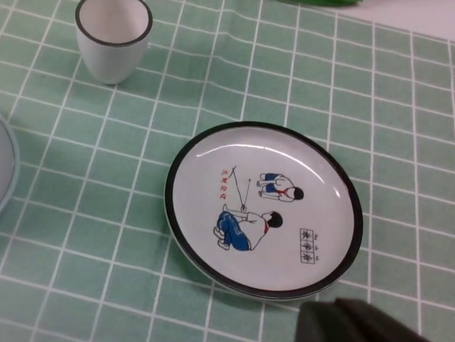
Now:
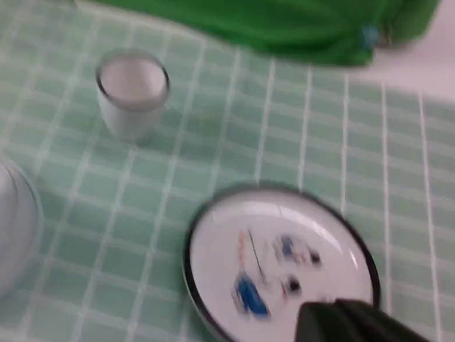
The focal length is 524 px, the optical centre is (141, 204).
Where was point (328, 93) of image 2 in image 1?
[317, 32]
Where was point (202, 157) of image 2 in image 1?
[185, 96]
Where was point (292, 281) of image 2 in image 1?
[275, 217]
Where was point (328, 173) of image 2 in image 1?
[314, 109]
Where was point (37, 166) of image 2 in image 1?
[12, 108]
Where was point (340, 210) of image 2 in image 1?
[326, 146]
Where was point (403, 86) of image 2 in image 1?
[394, 23]
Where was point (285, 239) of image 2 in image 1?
[269, 177]
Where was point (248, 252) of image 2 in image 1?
[231, 190]
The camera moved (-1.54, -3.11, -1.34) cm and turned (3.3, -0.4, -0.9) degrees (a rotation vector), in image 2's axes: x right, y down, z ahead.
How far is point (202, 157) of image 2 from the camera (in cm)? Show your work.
Same point in image 1: (185, 96)
Lens distortion: small
Without the rotation = (185, 96) rotated by (-3.3, 0.4, 0.9) degrees = (190, 128)
Disparity in y = 128 − 157 = -29 px
Pixels from centre = 128 − 204 = -76 px
Depth = (focal length × move down − pixels from centre × move ahead) ÷ disparity = (524 × (-3.11) − (-76) × (-1.34)) ÷ (-29) = (-1629.64 − 101.84) ÷ (-29) = -1731.48 ÷ (-29) = 59.7 cm
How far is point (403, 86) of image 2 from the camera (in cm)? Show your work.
Same point in image 1: (394, 23)
Lens distortion: small
Without the rotation = (394, 23) rotated by (-3.3, 0.4, 0.9) degrees = (397, 60)
Disparity in y = 60 − 86 = -26 px
Pixels from centre = 60 − 204 = -144 px
Depth = (focal length × move down − pixels from centre × move ahead) ÷ disparity = (524 × (-3.11) − (-144) × (-1.34)) ÷ (-26) = (-1629.64 − 192.96) ÷ (-26) = -1822.6 ÷ (-26) = 70.1 cm
